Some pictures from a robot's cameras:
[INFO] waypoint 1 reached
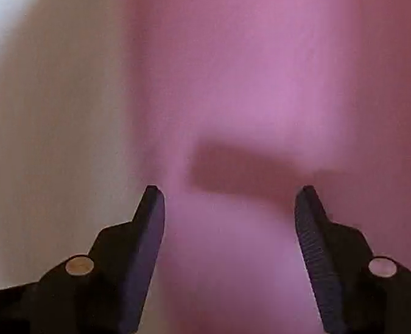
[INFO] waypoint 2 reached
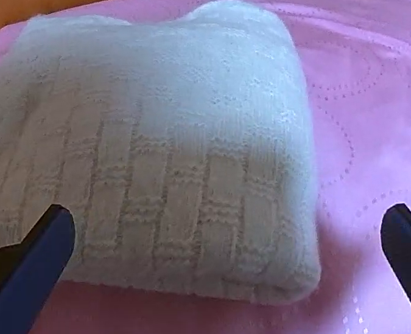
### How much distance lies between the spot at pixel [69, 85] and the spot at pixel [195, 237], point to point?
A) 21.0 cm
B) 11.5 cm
B

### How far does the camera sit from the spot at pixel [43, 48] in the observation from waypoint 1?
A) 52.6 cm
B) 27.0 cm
B

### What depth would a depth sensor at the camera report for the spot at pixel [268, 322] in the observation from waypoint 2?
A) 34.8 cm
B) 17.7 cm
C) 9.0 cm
B

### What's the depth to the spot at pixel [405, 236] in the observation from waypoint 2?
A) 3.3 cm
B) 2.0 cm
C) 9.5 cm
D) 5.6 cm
C

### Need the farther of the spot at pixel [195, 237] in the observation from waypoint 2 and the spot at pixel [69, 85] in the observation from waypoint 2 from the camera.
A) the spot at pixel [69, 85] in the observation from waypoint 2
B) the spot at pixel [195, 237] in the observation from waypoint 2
A

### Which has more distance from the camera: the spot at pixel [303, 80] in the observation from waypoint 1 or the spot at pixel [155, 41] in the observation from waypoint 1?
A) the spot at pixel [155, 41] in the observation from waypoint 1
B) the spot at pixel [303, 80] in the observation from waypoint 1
A

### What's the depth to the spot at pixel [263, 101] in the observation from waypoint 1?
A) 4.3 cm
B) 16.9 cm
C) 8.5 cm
B

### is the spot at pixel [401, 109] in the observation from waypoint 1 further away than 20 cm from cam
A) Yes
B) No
B

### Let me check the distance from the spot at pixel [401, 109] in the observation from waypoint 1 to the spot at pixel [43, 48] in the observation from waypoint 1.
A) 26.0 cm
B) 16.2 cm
A

